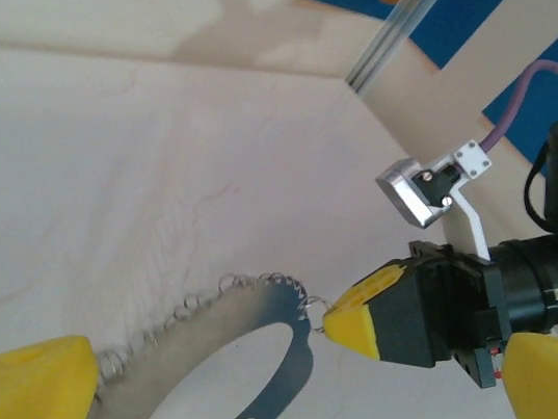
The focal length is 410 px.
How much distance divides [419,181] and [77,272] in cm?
26.2

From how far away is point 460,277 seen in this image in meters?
0.237

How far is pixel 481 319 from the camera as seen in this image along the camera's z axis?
216 millimetres

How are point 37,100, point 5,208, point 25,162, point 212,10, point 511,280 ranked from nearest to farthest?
point 511,280 < point 5,208 < point 25,162 < point 37,100 < point 212,10

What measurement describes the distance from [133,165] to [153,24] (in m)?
0.215

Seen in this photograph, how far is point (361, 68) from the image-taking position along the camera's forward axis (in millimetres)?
832

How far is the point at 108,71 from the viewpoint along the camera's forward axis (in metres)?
0.487

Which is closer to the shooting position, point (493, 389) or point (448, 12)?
point (493, 389)

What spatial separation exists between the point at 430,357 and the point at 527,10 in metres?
0.639

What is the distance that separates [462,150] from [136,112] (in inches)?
14.34

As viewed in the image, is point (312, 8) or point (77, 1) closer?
point (77, 1)

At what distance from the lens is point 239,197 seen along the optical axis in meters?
0.462

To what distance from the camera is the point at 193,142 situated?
1.580 feet

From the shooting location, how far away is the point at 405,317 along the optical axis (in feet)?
0.782

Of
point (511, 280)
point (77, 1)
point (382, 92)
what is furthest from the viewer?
point (382, 92)

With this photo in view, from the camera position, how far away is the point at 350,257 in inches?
19.19

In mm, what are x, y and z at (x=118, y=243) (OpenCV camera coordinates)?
(-137, 29, 355)

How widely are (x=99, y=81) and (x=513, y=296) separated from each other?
1.505 ft

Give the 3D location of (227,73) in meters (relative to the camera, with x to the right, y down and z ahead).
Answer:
(-0.078, -0.205, 0.614)

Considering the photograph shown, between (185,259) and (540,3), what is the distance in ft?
2.161

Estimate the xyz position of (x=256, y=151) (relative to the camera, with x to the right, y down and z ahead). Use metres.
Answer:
(-0.029, -0.075, 0.530)

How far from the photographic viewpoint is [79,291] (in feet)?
1.030

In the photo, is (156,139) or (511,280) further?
(156,139)
